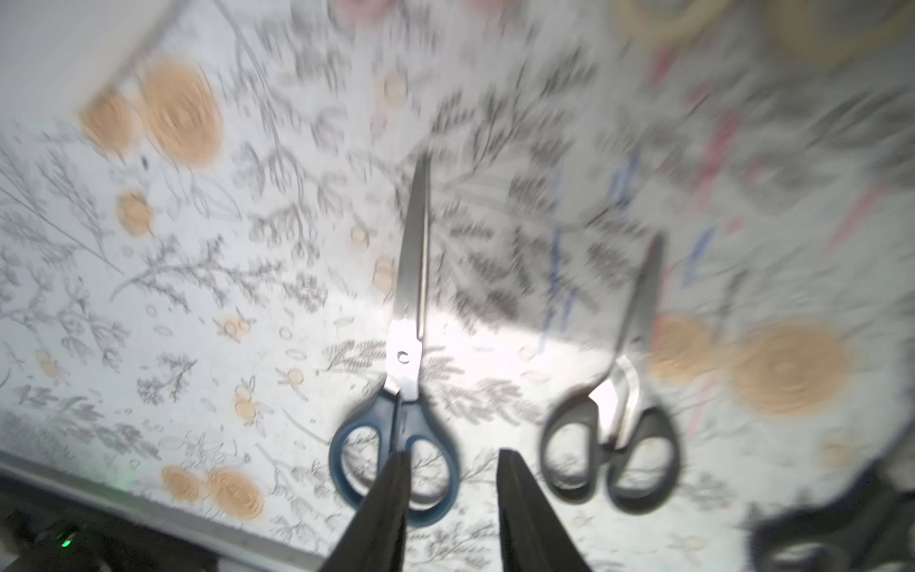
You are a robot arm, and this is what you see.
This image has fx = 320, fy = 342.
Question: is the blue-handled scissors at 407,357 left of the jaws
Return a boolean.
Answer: true

